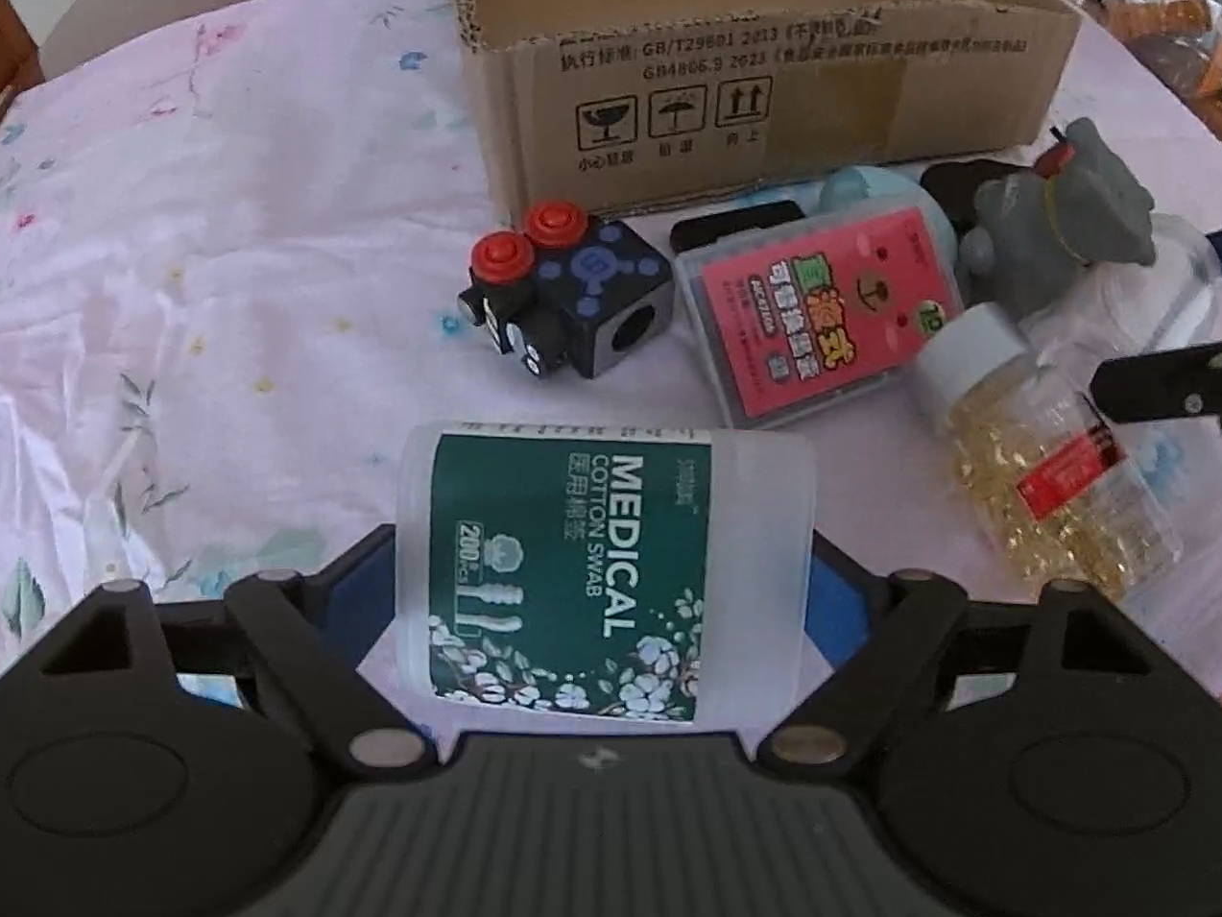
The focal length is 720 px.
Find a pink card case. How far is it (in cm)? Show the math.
Location: (808, 308)
Edges: (796, 222), (854, 391)
Apparent span = √((854 - 796)² + (391 - 222)²) = 179 px
Real span ≈ 5.2 cm
Depth = focal length × real span / apparent span = 720 × 5.2 / 179 = 20.9 cm
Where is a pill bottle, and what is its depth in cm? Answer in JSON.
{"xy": [1047, 451], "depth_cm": 15.2}
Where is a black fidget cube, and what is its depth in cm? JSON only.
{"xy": [566, 298], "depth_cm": 19.9}
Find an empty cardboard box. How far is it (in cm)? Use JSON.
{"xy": [751, 40], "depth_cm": 20.5}
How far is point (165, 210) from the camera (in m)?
0.264
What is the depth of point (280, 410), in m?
0.208
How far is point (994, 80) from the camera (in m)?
0.239
